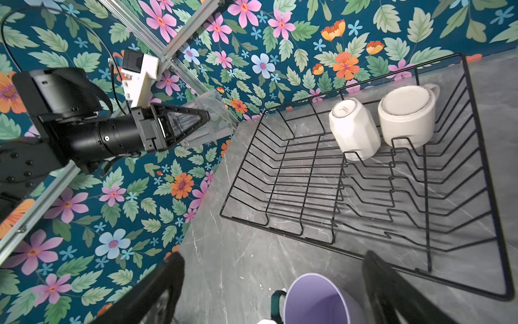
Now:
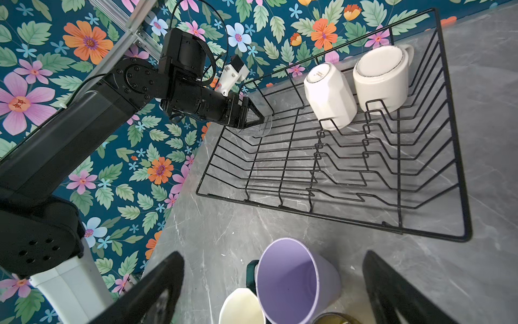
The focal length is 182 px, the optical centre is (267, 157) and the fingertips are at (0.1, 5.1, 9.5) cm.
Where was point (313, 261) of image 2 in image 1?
[342, 299]
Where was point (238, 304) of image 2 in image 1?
out of view
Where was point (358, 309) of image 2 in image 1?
out of view
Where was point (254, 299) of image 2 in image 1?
out of view
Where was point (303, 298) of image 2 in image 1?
out of view
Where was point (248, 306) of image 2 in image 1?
out of view
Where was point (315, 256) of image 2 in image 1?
[343, 294]
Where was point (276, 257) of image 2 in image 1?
[303, 291]
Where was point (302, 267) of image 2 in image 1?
[325, 301]
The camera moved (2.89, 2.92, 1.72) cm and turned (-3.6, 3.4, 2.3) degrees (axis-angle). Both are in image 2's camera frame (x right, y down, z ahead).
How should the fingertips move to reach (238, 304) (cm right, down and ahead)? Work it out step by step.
In image 1: out of view, so can't triangulate
Estimated depth ≈ 27.0 cm
Right of the camera ≈ -4.3 cm
Down from the camera ≈ 20.4 cm
Offset = (right, down, depth) − fingertips = (-4.3, 20.4, 27.0) − (0.1, 5.1, 9.5) = (-4.4, 15.3, 17.5) cm
Between the fingers? no
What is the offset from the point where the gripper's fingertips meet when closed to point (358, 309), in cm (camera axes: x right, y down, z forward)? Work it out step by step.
In image 1: out of view, so can't triangulate
Estimated depth ≈ 26.5 cm
Right of the camera ≈ 13.3 cm
Down from the camera ≈ 20.7 cm
Offset = (right, down, depth) − fingertips = (13.3, 20.7, 26.5) − (0.1, 5.1, 9.5) = (13.2, 15.6, 17.0) cm
Between the fingers? no
